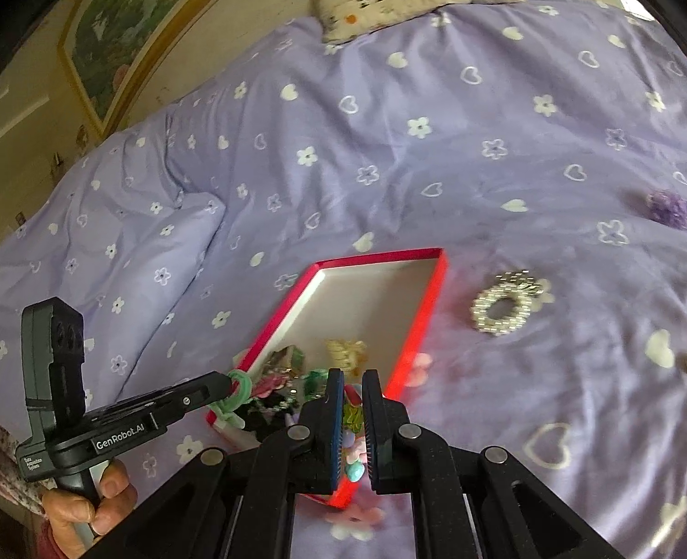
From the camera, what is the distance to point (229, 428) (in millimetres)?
275

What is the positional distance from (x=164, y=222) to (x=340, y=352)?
2.365ft

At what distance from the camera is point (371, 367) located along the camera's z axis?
0.872ft

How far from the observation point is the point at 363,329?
315 millimetres

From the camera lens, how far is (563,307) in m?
0.202

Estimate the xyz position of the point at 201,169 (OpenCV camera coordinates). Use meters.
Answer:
(-0.415, -0.331, 0.717)

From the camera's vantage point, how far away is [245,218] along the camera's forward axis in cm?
68.4

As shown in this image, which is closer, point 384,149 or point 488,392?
point 488,392

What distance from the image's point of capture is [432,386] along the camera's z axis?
0.719 feet

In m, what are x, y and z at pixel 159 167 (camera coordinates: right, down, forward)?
(-0.611, -0.386, 0.749)

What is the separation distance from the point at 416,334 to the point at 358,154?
1.313ft

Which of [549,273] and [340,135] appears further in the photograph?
[340,135]

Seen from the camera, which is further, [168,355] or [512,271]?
[168,355]

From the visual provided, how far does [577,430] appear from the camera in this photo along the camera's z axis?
0.125 m

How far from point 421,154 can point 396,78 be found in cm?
16.3

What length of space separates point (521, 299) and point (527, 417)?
0.370ft

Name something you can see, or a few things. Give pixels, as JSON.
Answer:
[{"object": "purple tuft", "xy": [669, 208]}]

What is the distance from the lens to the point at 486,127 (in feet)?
1.319
